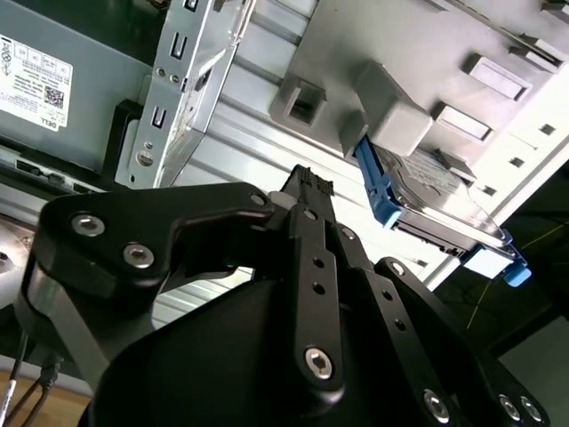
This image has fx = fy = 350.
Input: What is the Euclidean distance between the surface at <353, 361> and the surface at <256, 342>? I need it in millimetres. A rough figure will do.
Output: 22 mm
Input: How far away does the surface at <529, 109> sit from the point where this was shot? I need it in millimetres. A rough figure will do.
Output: 338 mm
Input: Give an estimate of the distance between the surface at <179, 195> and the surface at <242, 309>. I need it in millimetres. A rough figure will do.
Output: 37 mm
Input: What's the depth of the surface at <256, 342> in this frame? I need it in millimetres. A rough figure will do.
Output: 72 mm
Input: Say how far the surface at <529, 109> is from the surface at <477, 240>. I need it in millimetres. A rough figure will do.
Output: 189 mm
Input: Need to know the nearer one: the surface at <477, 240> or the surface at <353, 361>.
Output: The surface at <353, 361>
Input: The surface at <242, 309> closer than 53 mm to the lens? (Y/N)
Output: N
